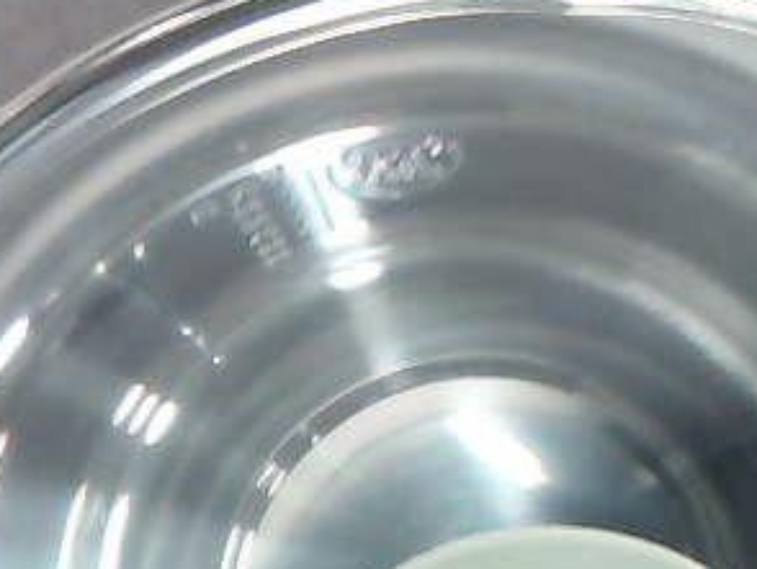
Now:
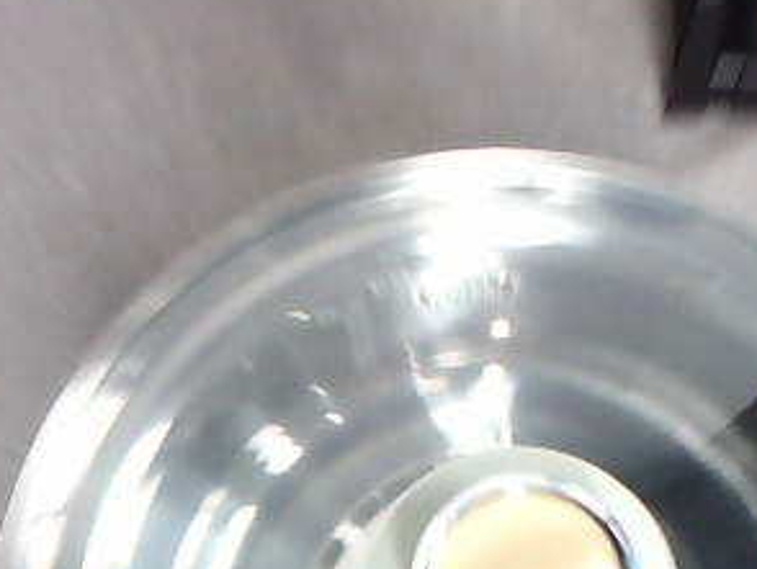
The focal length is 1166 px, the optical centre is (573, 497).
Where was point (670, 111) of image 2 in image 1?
out of view
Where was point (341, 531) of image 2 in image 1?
[262, 478]
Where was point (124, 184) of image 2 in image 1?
out of view
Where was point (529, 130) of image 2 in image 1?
out of view
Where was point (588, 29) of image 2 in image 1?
out of view
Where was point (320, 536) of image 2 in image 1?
[231, 481]
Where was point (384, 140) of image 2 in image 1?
out of view
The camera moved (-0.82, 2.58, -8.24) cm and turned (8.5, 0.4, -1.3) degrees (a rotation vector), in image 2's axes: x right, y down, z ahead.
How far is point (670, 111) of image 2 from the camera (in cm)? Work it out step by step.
Match in image 1: out of view, so can't triangulate
Depth ≈ 47.3 cm
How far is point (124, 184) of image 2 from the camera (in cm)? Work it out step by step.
Match in image 1: out of view, so can't triangulate
Depth ≈ 45.1 cm
